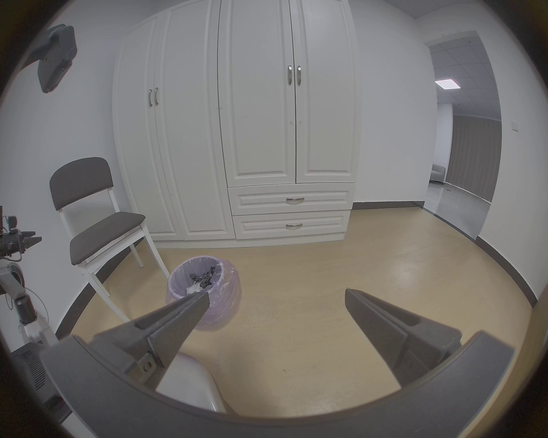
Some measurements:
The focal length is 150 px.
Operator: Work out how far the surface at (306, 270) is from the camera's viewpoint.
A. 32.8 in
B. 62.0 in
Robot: A
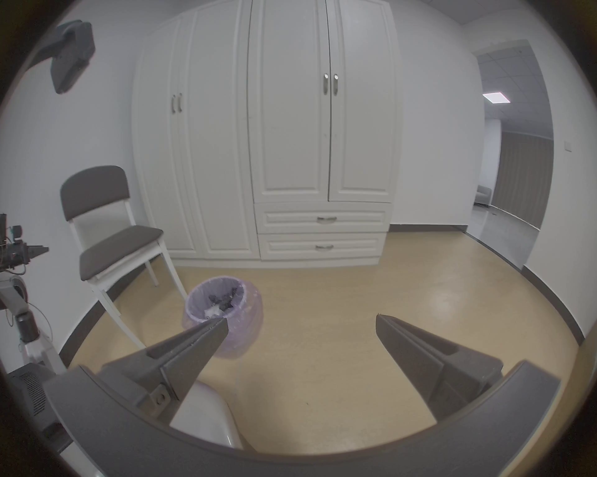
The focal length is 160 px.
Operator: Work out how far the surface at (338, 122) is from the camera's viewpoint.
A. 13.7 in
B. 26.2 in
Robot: B
